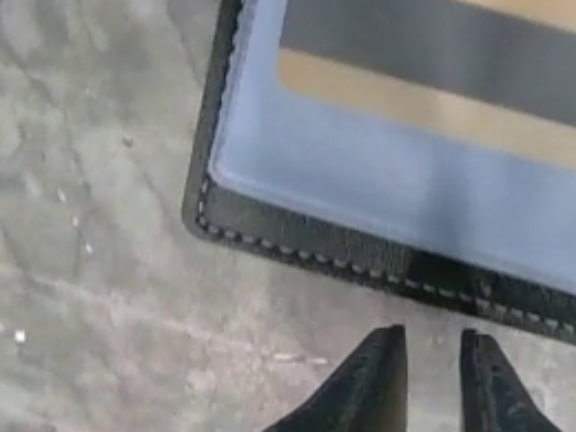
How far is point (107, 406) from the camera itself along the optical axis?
0.183m

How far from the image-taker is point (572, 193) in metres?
0.134

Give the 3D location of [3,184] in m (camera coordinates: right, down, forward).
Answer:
(-0.046, -0.005, 0.170)

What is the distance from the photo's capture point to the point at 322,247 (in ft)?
0.513

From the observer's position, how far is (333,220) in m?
0.145

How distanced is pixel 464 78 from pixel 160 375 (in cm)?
8.1

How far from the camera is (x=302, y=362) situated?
169 millimetres

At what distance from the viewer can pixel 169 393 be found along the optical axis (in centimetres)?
17.8

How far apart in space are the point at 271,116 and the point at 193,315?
4.5cm

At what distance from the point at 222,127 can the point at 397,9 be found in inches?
1.26

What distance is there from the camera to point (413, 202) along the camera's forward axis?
0.141 metres

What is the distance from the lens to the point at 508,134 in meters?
0.133

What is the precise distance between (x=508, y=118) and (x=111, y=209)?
0.229 ft

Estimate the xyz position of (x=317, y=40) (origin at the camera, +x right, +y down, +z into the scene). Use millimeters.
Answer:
(5, -24, 135)

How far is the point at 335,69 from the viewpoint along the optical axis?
13.6cm

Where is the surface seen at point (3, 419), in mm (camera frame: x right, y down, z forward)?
(-51, 38, 189)

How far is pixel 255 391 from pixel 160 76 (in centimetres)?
5.8

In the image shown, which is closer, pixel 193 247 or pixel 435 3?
pixel 435 3
